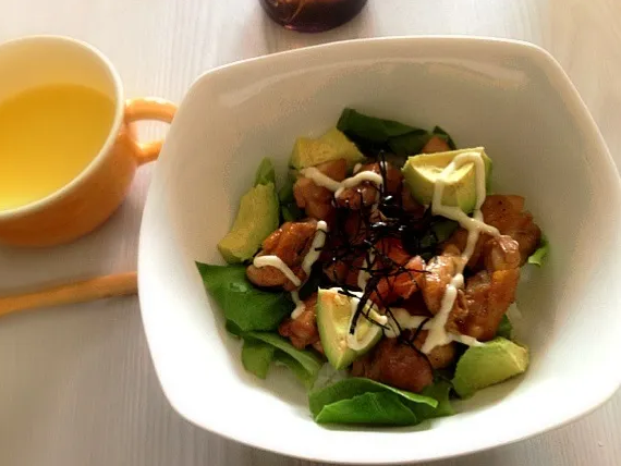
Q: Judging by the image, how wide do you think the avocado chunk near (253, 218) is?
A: 2.1 cm
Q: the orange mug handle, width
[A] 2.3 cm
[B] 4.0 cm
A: A
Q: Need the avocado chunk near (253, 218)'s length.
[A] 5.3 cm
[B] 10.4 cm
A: A
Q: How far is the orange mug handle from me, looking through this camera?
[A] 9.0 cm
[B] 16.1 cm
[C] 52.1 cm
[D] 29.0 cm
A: C
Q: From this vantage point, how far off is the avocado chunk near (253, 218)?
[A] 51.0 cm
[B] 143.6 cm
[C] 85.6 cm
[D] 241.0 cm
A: A
